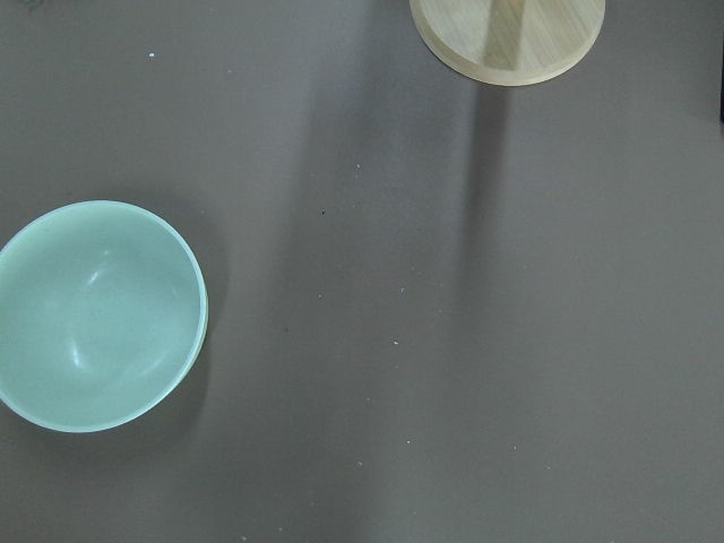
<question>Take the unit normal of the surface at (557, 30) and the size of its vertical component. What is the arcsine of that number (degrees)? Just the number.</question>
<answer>88</answer>
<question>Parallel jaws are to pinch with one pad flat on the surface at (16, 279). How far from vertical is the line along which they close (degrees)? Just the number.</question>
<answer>69</answer>
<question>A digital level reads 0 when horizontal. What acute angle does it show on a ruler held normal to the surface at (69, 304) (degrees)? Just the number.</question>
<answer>61</answer>
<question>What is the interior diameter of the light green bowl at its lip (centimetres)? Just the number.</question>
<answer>12.9</answer>
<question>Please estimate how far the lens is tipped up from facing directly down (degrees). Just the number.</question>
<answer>12</answer>
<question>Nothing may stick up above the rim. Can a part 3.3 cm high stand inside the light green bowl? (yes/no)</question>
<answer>Yes.</answer>
